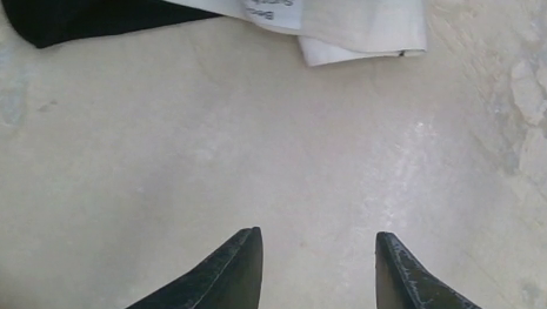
Input: Depth to the spot at (178, 119), please.
Output: 288 mm
Input: Depth to the spot at (147, 149), please.
Output: 284 mm
Input: Depth to the spot at (372, 25), please.
Output: 279 mm
